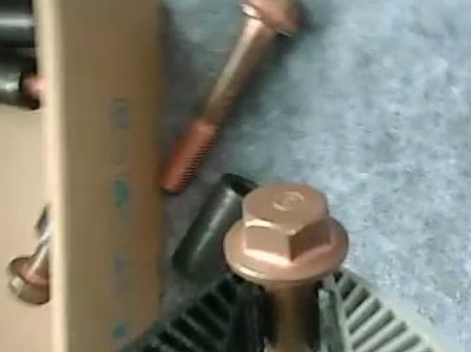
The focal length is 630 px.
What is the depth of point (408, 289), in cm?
19.4
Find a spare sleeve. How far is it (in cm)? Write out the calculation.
Location: (208, 224)
Endpoints: (188, 281), (241, 176)
Apparent size = √((241 − 188)² + (281 − 176)²) = 118 px
True size ≈ 3.8 cm
Distance = focal length × true size / apparent size = 630 × 3.8 / 118 = 20.3 cm
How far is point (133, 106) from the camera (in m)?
0.19
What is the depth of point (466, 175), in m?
0.18
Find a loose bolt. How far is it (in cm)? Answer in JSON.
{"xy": [229, 85], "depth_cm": 19.2}
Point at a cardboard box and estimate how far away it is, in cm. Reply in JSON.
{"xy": [92, 169], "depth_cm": 17.7}
